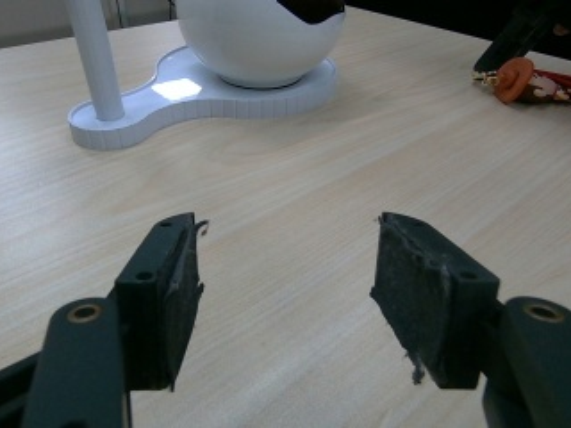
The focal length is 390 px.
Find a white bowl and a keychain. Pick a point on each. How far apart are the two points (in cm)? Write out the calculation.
White bowl: at (252, 41), depth ≈ 27.0 cm
Keychain: at (523, 84), depth ≈ 31.9 cm
Gap in the image plane ≈ 22.5 cm
Depth gap = 31.9 - 27.0 = 4.9 cm
Straight-line distance = √(gap in the image plane² + depth gap²) = √(22.5² + 4.9²) = 23.0 cm
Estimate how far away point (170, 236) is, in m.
0.088
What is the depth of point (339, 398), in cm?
13.7
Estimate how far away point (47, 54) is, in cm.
41.4
